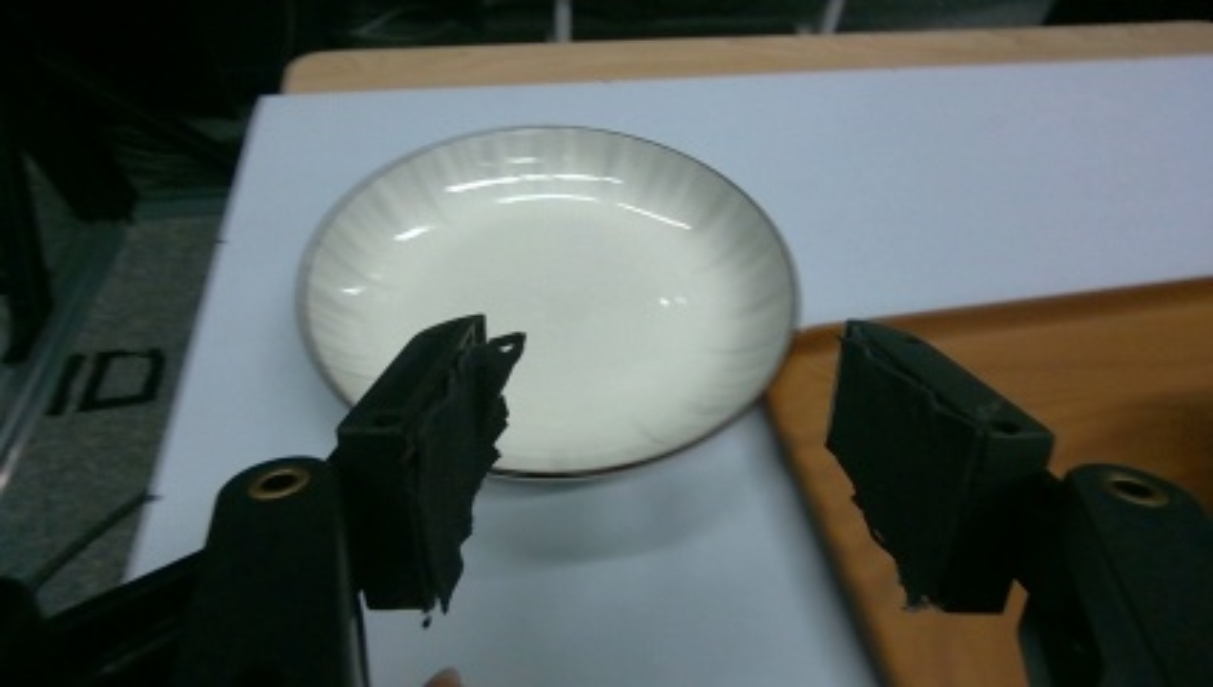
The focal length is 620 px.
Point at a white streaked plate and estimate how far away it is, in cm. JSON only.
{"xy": [570, 233], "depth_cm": 27.7}
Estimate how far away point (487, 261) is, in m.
0.266
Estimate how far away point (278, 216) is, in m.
0.289
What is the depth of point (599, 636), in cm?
18.0
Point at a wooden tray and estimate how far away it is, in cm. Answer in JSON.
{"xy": [1097, 359], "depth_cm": 25.6}
